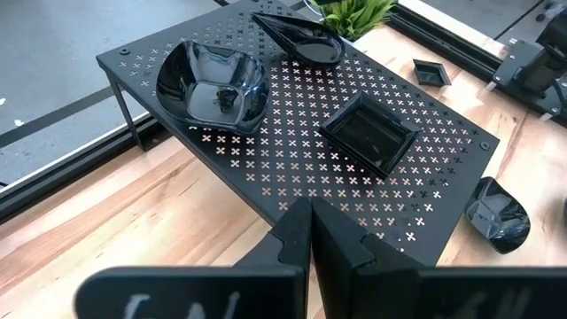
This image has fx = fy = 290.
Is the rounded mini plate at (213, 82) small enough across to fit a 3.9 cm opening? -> No
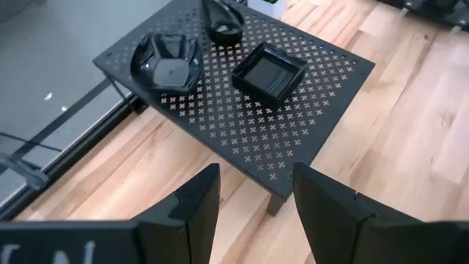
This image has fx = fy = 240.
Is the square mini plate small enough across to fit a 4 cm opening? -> No
